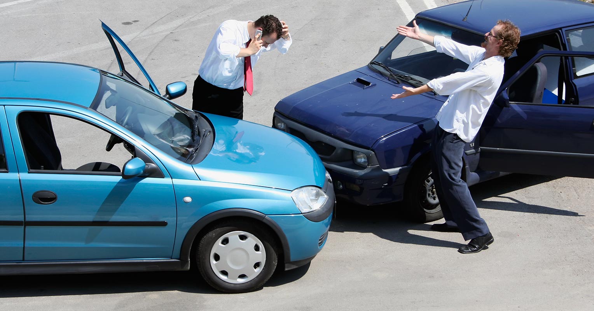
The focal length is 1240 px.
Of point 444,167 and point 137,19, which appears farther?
point 137,19

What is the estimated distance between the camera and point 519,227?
39.4ft

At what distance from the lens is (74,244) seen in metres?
9.01

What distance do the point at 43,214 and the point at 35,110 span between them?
748mm

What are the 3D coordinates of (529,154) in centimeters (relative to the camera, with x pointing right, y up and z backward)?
(219, 1, -1165)

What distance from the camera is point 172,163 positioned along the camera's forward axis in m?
9.03

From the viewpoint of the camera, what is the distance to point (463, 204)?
1102 cm

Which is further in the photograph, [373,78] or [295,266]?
[373,78]

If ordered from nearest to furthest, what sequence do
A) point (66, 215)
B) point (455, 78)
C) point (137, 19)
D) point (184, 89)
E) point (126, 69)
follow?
point (66, 215)
point (455, 78)
point (184, 89)
point (126, 69)
point (137, 19)

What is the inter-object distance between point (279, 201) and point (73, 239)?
153cm

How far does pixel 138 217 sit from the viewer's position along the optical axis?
29.3 feet

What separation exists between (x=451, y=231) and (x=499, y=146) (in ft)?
3.21

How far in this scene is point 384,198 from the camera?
1127 cm

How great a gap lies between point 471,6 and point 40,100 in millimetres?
6442

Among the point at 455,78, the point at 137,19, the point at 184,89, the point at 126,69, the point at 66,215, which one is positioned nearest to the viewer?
the point at 66,215

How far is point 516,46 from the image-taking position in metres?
10.6

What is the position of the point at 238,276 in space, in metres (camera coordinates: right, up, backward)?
(-0.45, -0.93, -9.54)

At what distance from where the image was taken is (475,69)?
10.6 m

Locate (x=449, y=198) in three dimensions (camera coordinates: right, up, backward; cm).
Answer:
(137, -39, -1109)

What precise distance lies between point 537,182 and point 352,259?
390cm

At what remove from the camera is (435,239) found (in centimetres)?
1167

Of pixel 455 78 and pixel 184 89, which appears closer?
pixel 455 78

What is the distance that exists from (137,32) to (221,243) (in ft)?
49.3
